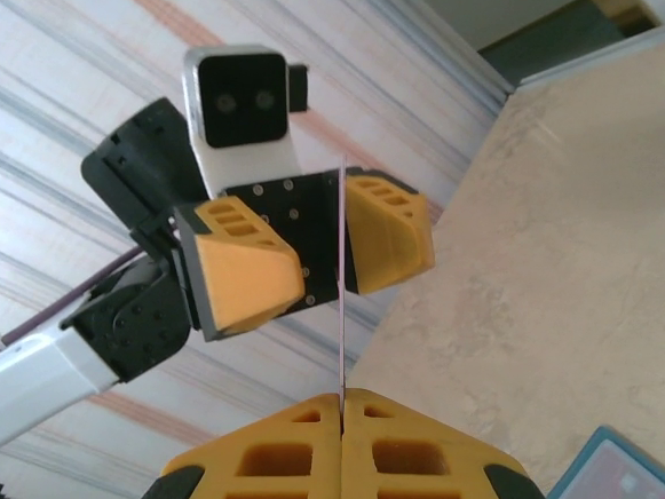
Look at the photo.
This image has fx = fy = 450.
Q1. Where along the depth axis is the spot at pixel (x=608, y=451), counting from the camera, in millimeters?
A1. 325 mm

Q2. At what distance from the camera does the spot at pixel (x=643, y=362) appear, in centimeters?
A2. 34 cm

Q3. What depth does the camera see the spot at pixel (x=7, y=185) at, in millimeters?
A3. 607 mm

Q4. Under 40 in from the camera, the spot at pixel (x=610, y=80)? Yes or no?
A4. yes

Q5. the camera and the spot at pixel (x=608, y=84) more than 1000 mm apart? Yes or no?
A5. no

